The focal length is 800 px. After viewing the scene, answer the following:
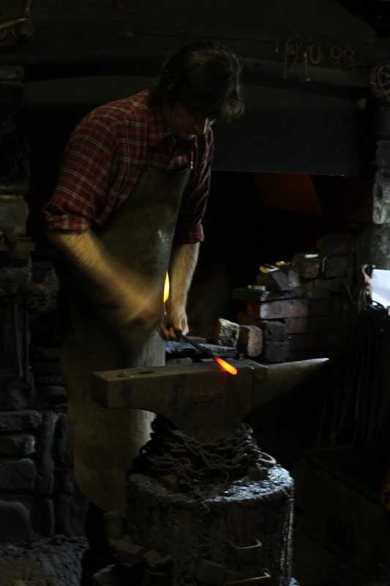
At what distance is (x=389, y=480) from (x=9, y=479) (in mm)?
1791

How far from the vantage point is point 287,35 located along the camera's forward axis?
406 cm

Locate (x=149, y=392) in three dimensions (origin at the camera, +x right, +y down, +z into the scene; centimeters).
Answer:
(-12, 27, 219)

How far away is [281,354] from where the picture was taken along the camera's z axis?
461 cm

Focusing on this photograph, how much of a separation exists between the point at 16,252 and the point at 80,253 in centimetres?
128

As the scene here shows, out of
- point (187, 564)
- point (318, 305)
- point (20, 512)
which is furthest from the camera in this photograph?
point (318, 305)

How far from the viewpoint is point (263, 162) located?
161 inches

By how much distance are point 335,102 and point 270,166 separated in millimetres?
542

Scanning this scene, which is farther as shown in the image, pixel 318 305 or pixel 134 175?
pixel 318 305

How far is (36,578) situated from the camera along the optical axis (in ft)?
10.9

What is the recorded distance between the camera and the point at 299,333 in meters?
4.70

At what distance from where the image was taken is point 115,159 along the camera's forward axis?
2.49 m

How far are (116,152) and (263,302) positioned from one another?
2.21 m

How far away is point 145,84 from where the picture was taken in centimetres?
376

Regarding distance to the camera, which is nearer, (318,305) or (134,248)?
(134,248)

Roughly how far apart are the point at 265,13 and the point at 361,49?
0.60 m

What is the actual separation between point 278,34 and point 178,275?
1752 mm

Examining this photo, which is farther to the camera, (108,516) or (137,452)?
(137,452)

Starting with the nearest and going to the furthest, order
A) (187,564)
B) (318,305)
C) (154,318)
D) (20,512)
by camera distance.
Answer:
(187,564) < (154,318) < (20,512) < (318,305)

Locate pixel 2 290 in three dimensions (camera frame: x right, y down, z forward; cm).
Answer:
(-87, -1, 360)

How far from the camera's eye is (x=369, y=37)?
428 centimetres

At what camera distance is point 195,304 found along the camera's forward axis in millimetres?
5676

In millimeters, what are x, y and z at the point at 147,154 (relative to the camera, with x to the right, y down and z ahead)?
(-152, -441, 2553)
